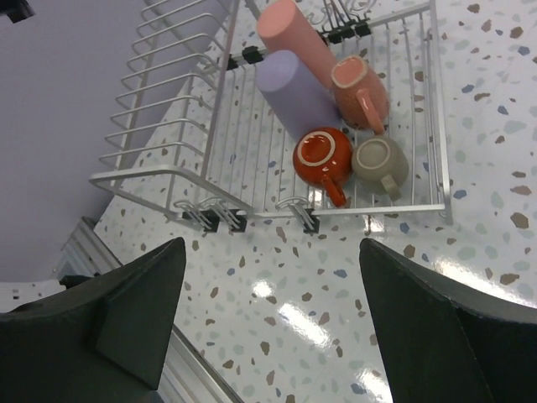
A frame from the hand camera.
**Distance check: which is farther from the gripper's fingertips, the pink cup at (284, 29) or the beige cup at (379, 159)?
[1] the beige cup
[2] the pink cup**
[2] the pink cup

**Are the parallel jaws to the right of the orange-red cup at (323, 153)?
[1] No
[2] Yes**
[1] No

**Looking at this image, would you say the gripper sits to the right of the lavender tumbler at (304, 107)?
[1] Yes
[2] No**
[2] No

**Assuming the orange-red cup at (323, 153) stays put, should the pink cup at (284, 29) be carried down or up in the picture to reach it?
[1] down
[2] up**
[1] down

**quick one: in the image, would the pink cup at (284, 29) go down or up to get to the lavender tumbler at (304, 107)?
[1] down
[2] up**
[1] down

